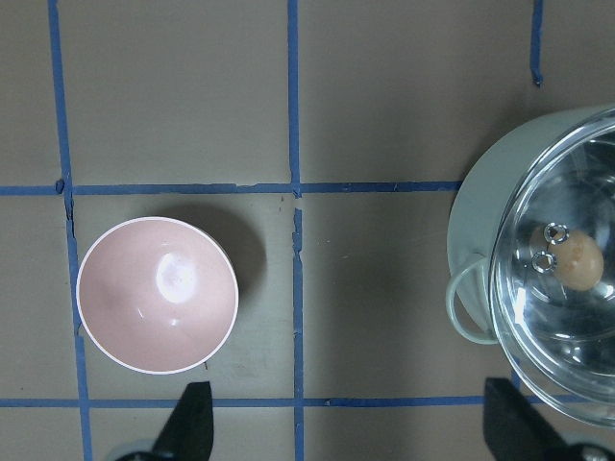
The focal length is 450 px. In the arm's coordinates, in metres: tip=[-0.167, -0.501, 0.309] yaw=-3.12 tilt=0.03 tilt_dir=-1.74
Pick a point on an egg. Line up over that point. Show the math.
Egg: at (579, 268)
Where the gripper would land: (322, 261)
Gap right in the picture ~ 0.231 m
Gap up in the picture ~ 0.000 m
Picture right, in the arm's axes = (cos(yaw), sin(yaw)) = (cos(-3.12), sin(-3.12)) = (-1.000, -0.022)
Picture up, in the arm's axes = (-sin(yaw), cos(yaw)) = (0.022, -1.000)
Move = gap right * picture right + gap up * picture up = 0.231 * (-1.000, -0.022) + 0.000 * (0.022, -1.000) = (-0.231, -0.005) m
Goal = tip + move = (-0.167, -0.501) + (-0.231, -0.005) = (-0.398, -0.506) m
Length of the move = sqrt((-0.231)**2 + (-0.005)**2) = 0.231 m
Lined up to begin with (within 0.02 m)? 0.231 >= 0.02, so no
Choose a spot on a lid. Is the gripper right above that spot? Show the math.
Lid: at (552, 274)
Where the gripper would land: (322, 261)
Gap right in the picture ~ 0.222 m
Gap up in the picture ~ -0.011 m
Picture right, in the arm's axes = (cos(yaw), sin(yaw)) = (cos(-3.12), sin(-3.12)) = (-1.000, -0.022)
Picture up, in the arm's axes = (-sin(yaw), cos(yaw)) = (0.022, -1.000)
Move = gap right * picture right + gap up * picture up = 0.222 * (-1.000, -0.022) + (-0.011) * (0.022, -1.000) = (-0.222, 0.006) m
Goal = tip + move = (-0.167, -0.501) + (-0.222, 0.006) = (-0.389, -0.495) m
Length of the move = sqrt((-0.222)**2 + 0.006**2) = 0.222 m
Lined up (within 0.02 m)? 0.222 >= 0.02, so no
